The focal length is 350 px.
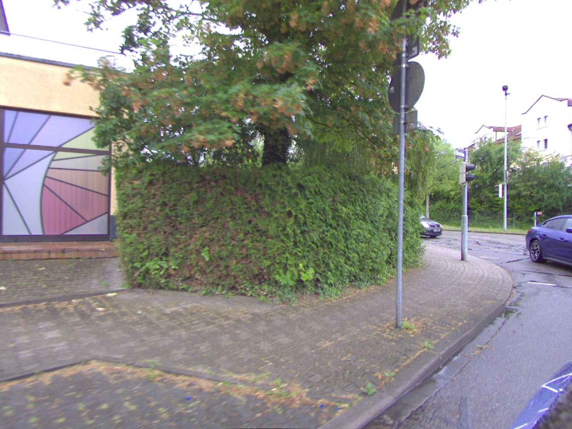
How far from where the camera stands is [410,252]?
28.7ft

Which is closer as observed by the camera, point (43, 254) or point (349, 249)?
point (349, 249)

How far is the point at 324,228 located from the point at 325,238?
0.15 metres

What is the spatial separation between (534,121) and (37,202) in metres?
63.0

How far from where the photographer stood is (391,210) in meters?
7.37

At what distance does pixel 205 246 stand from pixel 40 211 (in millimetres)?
5192

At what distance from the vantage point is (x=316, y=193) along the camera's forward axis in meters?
5.38

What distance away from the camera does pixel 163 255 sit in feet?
17.3

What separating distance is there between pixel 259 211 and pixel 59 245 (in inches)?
206

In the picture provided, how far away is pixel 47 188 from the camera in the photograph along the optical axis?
7890 millimetres

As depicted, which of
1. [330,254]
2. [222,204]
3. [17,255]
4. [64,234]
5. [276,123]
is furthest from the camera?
[64,234]

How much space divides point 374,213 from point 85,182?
6.65 meters

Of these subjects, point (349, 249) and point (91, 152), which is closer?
point (349, 249)

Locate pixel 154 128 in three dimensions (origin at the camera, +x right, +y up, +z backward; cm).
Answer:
(-171, 108, -455)

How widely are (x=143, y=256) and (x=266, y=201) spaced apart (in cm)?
209

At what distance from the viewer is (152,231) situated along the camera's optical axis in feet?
17.2

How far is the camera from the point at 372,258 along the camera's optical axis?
6.59 metres

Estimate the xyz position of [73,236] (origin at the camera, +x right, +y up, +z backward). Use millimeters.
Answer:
(-4988, -505, -8119)

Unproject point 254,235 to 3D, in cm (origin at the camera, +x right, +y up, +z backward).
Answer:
(-45, -29, -504)

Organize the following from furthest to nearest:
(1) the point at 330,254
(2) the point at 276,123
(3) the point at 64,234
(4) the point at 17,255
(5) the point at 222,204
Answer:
(3) the point at 64,234 > (4) the point at 17,255 > (1) the point at 330,254 > (5) the point at 222,204 > (2) the point at 276,123

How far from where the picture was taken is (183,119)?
425 cm

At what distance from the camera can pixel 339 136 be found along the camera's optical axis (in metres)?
7.85

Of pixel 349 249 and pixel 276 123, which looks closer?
pixel 276 123
